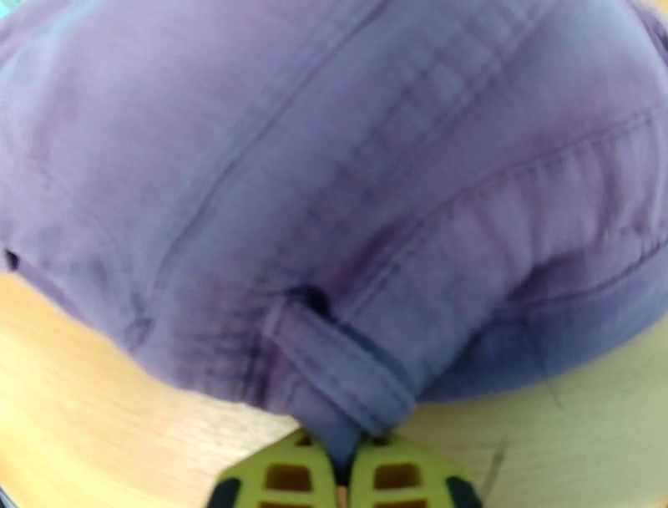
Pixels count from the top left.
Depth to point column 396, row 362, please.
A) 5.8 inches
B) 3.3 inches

B)

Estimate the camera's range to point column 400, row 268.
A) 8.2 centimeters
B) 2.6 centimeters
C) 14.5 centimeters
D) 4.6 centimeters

A)

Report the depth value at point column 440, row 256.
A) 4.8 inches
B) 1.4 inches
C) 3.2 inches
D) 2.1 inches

C)

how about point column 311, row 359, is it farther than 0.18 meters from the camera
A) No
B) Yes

A)

